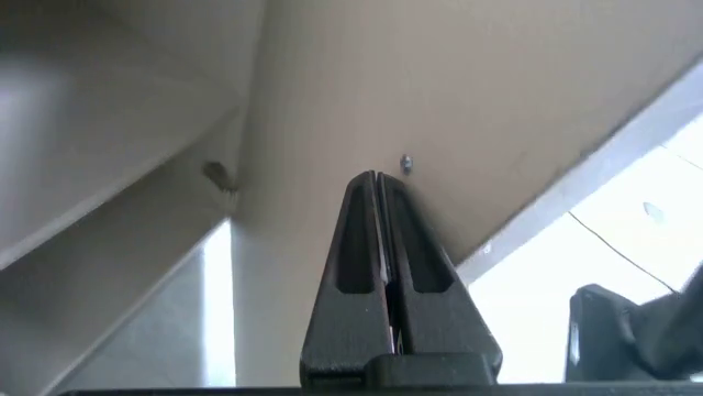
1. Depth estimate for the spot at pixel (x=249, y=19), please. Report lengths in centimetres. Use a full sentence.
The camera sees the spot at pixel (x=249, y=19) at a depth of 39 cm.
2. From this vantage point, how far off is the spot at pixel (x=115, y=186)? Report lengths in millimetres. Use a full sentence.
The camera sees the spot at pixel (x=115, y=186) at a depth of 350 mm.
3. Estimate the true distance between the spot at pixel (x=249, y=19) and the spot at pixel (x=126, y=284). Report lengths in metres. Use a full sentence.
The spot at pixel (x=126, y=284) lies at a distance from the spot at pixel (x=249, y=19) of about 0.43 m.
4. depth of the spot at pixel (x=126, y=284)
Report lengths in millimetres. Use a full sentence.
The spot at pixel (x=126, y=284) sits 540 mm from the camera.
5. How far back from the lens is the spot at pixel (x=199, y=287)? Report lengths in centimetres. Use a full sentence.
The z-distance from the camera to the spot at pixel (x=199, y=287) is 70 cm.
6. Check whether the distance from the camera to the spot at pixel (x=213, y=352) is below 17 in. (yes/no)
no
